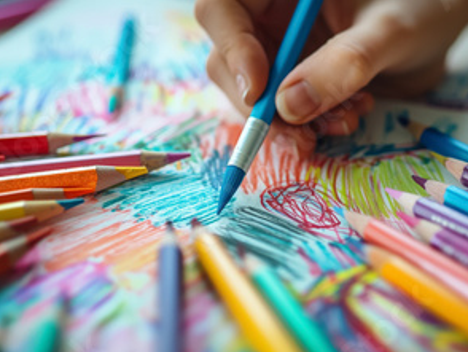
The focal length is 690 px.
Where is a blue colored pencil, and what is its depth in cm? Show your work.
Pixel: (121, 64)
Edge pixels: (112, 112), (131, 16)
Span in pixels = sqrt((131 - 112)^2 + (112 - 16)^2) = 98 px
Physical span: about 3.6 cm
Depth = focal length * physical span / span in pixels = 690 * 3.6 / 98 = 25.3 cm
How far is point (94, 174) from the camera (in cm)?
18.0
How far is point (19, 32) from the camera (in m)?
0.281
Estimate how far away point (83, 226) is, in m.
0.173
